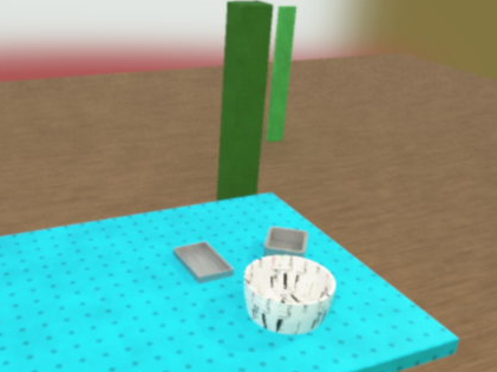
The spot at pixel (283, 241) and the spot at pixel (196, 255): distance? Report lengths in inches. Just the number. 6.5
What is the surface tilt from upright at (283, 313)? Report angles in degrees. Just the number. 5
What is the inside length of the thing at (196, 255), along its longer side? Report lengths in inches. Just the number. 3.8
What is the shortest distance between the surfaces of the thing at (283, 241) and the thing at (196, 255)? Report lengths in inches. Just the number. 2.8
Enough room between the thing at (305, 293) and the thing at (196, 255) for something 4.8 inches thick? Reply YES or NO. NO.
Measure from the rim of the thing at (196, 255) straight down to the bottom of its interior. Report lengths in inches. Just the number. 0.4
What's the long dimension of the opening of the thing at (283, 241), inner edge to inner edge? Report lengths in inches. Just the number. 2.8
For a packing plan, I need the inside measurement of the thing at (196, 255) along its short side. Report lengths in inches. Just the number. 2.3
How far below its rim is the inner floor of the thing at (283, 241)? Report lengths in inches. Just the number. 0.9
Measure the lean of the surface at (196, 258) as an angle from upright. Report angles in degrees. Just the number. 89
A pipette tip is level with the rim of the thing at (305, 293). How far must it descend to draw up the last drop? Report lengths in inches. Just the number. 2.1
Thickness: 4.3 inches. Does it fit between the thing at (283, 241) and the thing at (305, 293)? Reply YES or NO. NO.
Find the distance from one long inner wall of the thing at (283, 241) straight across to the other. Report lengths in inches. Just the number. 2.3
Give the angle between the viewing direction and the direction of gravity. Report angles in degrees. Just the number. 66
